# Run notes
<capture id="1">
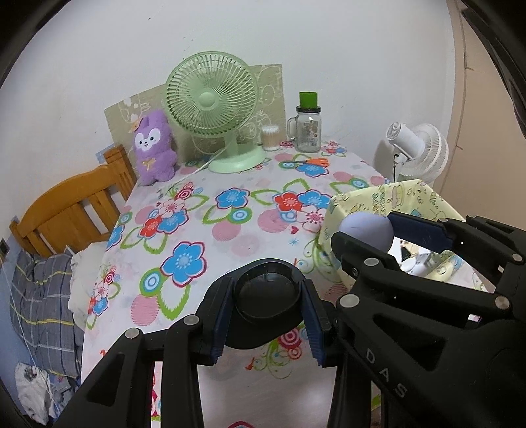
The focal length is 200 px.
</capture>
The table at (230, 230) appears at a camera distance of 0.358 metres.
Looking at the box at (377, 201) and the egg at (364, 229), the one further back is the box.
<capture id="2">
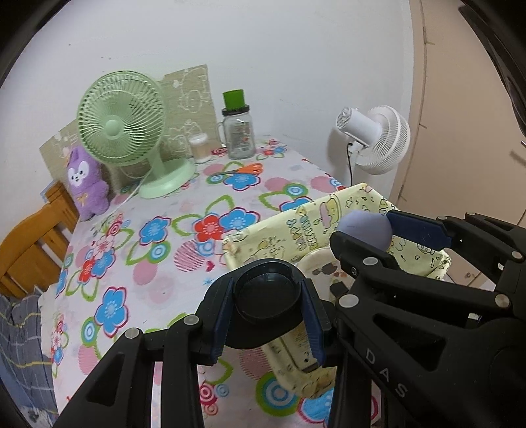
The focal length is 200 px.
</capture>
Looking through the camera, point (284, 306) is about 0.112 metres away.
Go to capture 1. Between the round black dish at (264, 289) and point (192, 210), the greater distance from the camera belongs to point (192, 210).
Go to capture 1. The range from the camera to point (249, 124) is 0.601 metres.
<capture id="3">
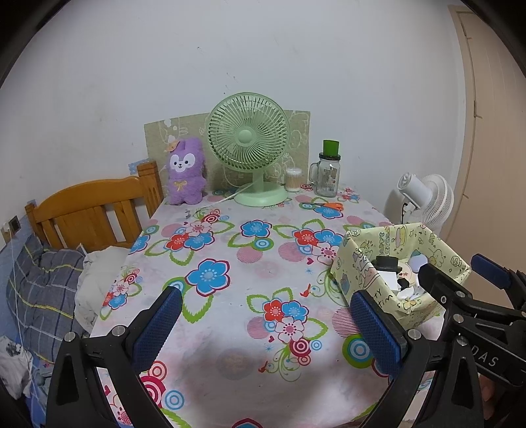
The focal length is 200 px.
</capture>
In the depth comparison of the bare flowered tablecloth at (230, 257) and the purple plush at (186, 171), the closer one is the bare flowered tablecloth.
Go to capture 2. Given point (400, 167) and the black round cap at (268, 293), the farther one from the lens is point (400, 167).
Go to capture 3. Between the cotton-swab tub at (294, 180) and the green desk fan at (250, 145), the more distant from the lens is the cotton-swab tub.
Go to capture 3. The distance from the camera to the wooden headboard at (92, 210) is 0.626 metres.
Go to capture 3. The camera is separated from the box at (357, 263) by 0.253 metres.
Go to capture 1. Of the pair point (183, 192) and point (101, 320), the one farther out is point (183, 192).
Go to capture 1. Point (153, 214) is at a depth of 0.424 metres.
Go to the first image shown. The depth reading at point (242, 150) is 0.567 metres.
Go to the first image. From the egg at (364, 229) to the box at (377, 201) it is 0.170 metres.
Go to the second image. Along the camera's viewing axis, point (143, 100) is 0.260 metres out.
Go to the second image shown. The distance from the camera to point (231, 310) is 0.104 metres.
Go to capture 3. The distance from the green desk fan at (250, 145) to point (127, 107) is 0.510 metres.
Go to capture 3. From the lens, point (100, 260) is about 0.457 metres away.
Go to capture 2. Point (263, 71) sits 0.487 metres from the camera.
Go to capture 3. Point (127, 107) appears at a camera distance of 0.498 metres.
